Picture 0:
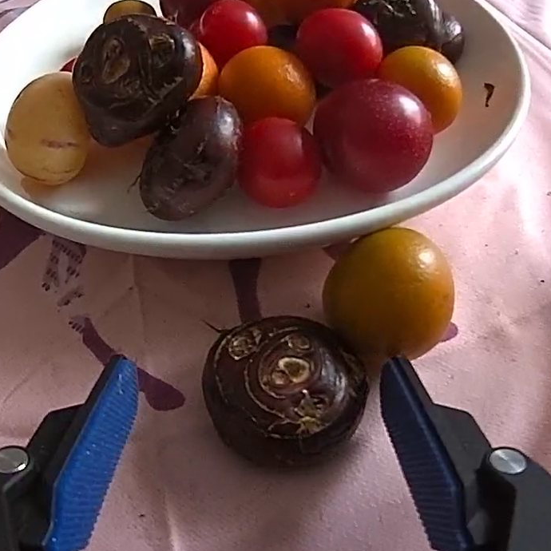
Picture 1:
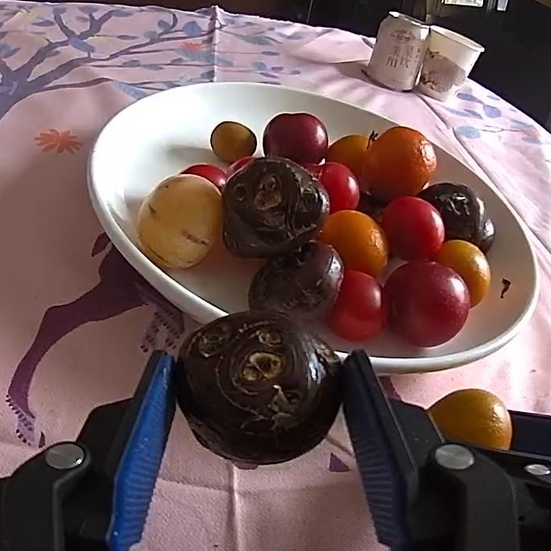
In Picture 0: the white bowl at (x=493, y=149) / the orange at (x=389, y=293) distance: 6.5 cm
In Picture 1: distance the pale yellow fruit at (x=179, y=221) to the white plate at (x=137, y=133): 10.5 cm
